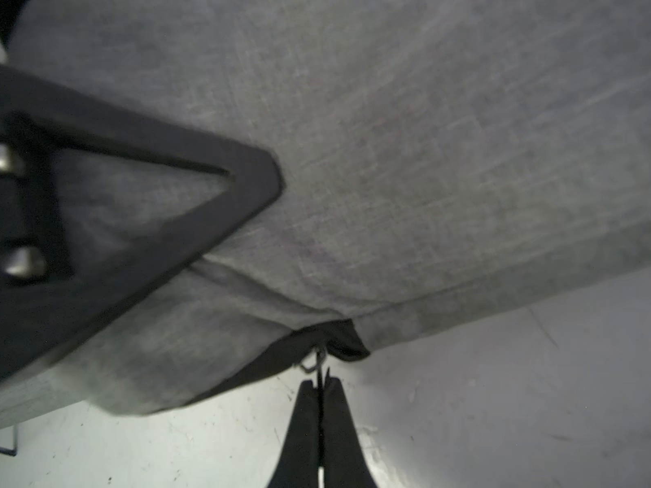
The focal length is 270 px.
[request] Let me know the depth of the surface at x=306, y=412.
(A) 5cm (B) 11cm (C) 4cm (D) 8cm
[reply] D
[request] Quick one: the surface at x=580, y=386 nearer the lens than the surface at x=21, y=152?
(A) Yes (B) No
[reply] B
[request] how far away is the grey fabric laptop bag at x=439, y=169 from the camera in this shot
(A) 3cm (B) 7cm (C) 5cm (D) 2cm
[reply] B
[request] The surface at x=21, y=152 is how far from the surface at x=270, y=53?
(A) 13cm (B) 7cm
[reply] B
[request] If I'm looking through this camera, how far away is the surface at x=165, y=72?
(A) 8cm (B) 14cm
[reply] A
[request] Does the gap between the lens and the surface at x=270, y=53 exceed 10cm?
(A) Yes (B) No
[reply] B
[request] need distance the surface at x=580, y=386 to the surface at x=394, y=100
(A) 28cm (B) 17cm (C) 10cm
[reply] C
[request] I'd like the distance from the camera to the surface at x=394, y=100.
(A) 7cm (B) 14cm
[reply] A
